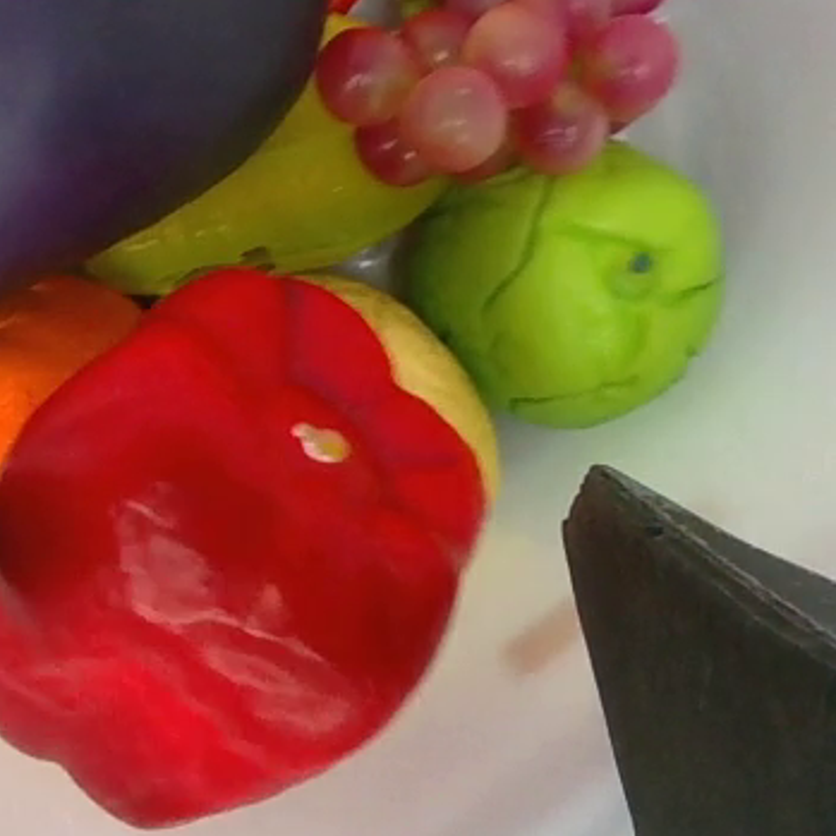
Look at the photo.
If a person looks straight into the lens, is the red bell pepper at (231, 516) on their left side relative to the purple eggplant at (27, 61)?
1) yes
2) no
1
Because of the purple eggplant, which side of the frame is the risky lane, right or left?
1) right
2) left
2
